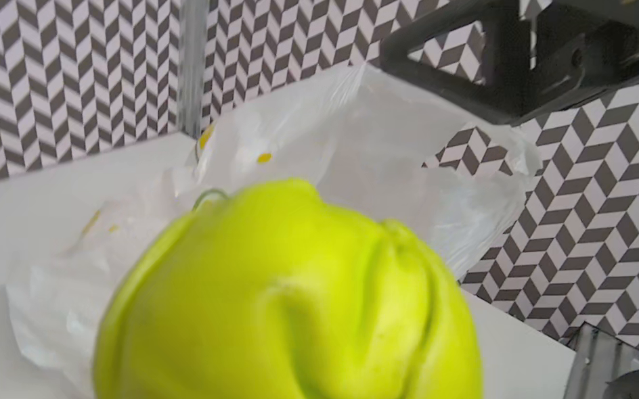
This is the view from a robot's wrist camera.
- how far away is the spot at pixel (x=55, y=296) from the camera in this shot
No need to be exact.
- Approximately 29cm.
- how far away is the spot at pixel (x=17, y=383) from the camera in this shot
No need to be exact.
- Approximately 33cm.
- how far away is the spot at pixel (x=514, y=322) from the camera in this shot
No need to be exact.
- Approximately 61cm.
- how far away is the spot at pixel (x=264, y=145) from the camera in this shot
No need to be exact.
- Approximately 38cm.
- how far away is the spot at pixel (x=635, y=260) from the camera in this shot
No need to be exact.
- Approximately 60cm.
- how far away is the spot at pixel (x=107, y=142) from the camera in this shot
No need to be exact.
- Approximately 73cm.
